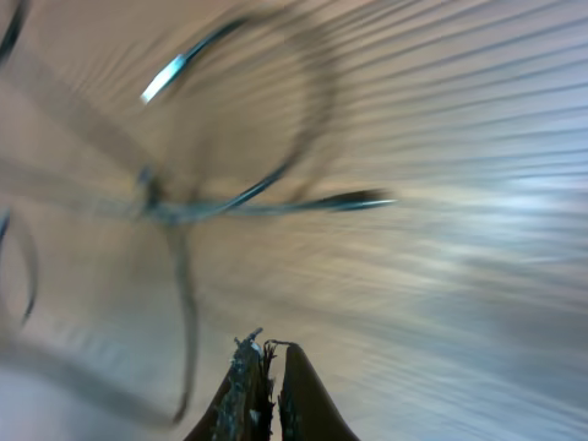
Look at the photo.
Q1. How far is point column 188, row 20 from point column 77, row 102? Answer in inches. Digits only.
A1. 7.1

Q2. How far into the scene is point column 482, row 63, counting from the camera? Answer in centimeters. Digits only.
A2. 18.0

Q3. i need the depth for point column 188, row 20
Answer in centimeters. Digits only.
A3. 29.7

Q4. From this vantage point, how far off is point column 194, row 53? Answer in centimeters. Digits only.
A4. 29.4

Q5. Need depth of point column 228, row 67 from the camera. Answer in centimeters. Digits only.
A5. 27.2

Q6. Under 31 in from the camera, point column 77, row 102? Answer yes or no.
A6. Yes

